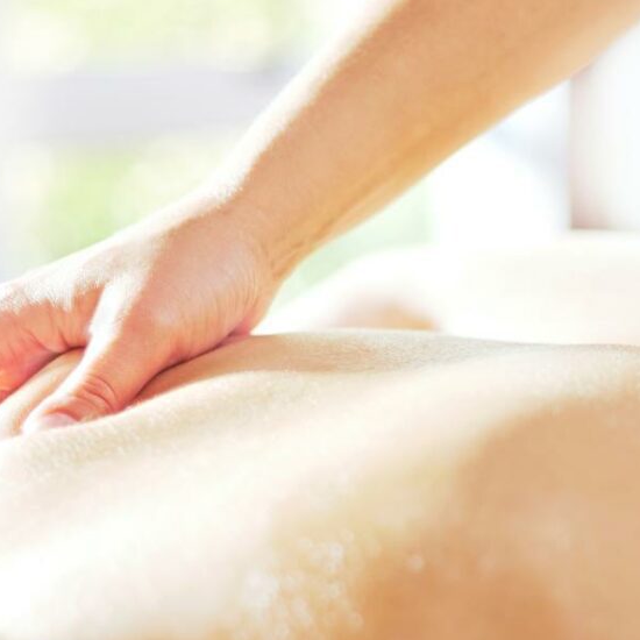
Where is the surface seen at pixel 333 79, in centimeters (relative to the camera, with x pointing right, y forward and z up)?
(1, 127, 21)

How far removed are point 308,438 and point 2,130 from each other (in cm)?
231

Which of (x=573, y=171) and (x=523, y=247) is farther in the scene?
(x=573, y=171)

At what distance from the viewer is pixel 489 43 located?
130cm

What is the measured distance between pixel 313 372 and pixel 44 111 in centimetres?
218

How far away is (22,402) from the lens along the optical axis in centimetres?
107

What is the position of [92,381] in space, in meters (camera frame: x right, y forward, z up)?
(-0.16, 1.03, -0.04)

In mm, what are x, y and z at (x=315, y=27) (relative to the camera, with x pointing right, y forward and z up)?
(-9, 3750, 740)

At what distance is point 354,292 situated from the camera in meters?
1.45

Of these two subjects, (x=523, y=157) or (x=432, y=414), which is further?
(x=523, y=157)

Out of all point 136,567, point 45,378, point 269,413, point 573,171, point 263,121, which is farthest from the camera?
point 573,171

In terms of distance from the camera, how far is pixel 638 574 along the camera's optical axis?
69 cm

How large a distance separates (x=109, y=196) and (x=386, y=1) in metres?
2.11

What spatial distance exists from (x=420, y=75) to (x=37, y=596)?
670 mm

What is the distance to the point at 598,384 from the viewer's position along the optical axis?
0.83 meters

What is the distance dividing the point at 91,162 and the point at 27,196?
166 mm

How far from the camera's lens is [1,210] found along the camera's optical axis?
3049 millimetres

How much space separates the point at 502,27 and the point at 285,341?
0.40 m

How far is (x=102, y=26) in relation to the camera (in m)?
3.62

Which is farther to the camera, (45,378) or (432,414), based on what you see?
(45,378)

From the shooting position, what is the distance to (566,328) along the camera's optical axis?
1297mm

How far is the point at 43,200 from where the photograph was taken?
319 centimetres

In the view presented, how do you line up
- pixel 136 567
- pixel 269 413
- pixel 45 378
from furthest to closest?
pixel 45 378
pixel 269 413
pixel 136 567
